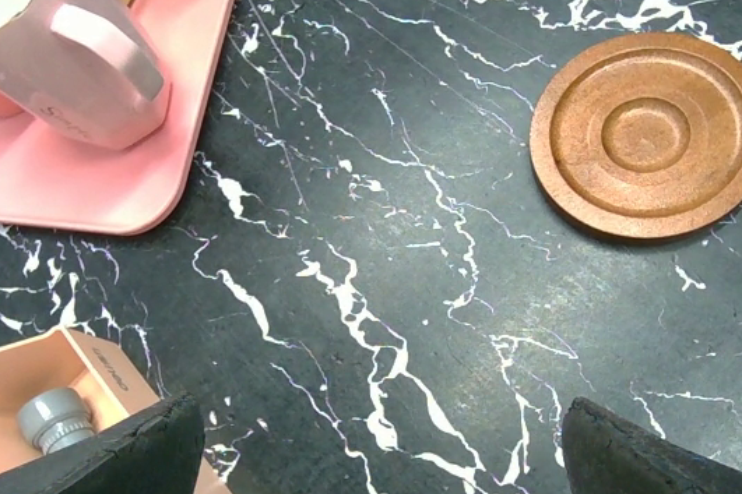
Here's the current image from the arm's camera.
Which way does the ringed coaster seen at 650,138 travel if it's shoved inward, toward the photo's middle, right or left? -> Left.
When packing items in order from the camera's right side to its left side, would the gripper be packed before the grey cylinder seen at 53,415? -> Yes.
